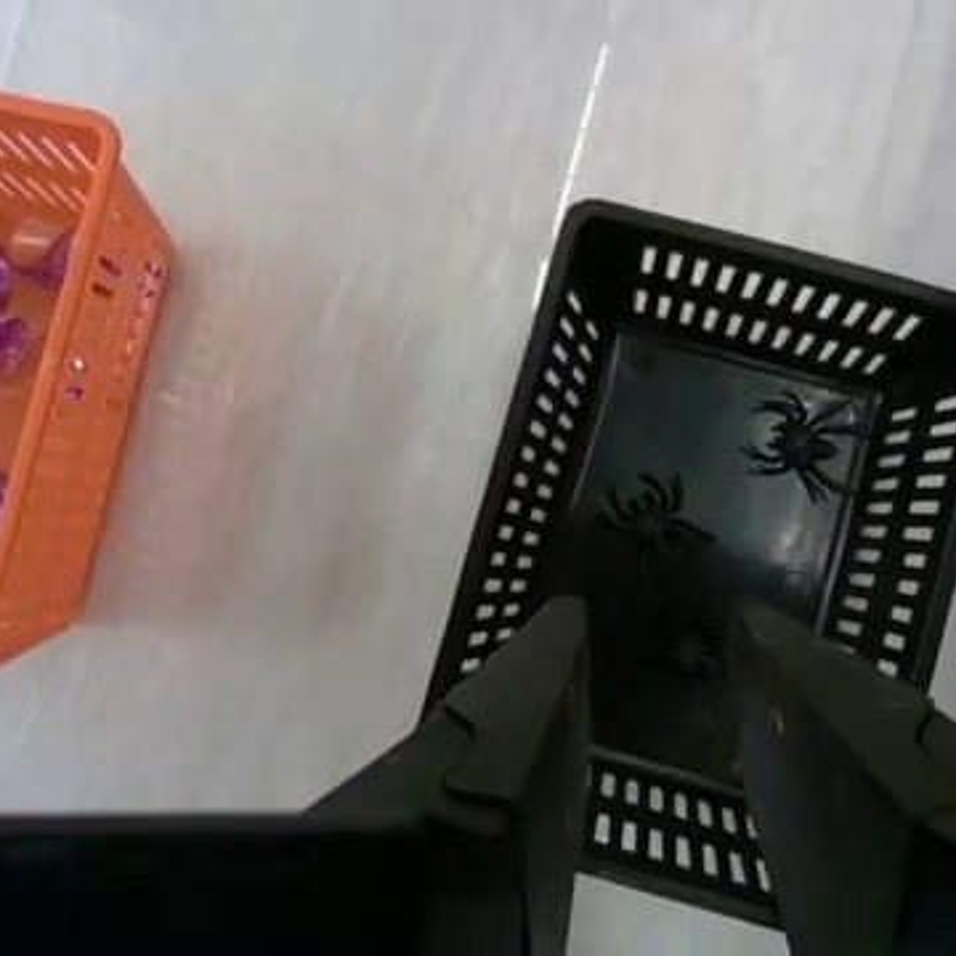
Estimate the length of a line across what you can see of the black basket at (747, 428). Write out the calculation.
Actual span ≈ 15.4 cm
Edge pixels: (624, 881), (801, 252)
Span in the image = √((801 − 624)² + (881 − 252)²) = 653 px
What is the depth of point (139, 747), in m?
0.260
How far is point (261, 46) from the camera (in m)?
0.274
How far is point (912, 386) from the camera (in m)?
0.236
